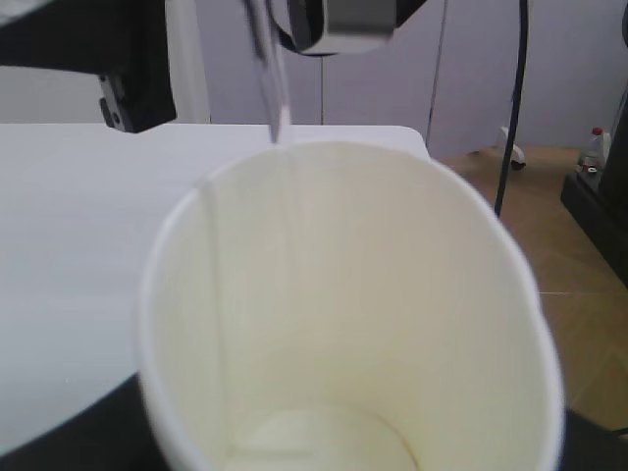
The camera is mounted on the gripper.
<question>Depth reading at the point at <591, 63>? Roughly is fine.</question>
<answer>2.2 meters</answer>
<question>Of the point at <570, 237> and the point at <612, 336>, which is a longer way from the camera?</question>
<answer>the point at <570, 237></answer>
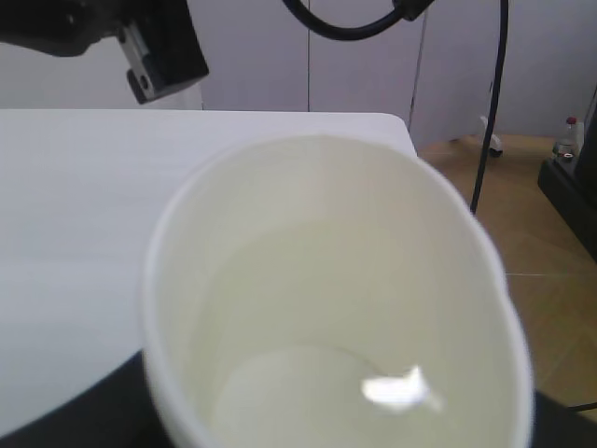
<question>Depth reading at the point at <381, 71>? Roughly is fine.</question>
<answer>2.1 meters</answer>
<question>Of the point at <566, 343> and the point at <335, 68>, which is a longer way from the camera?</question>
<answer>the point at <335, 68></answer>
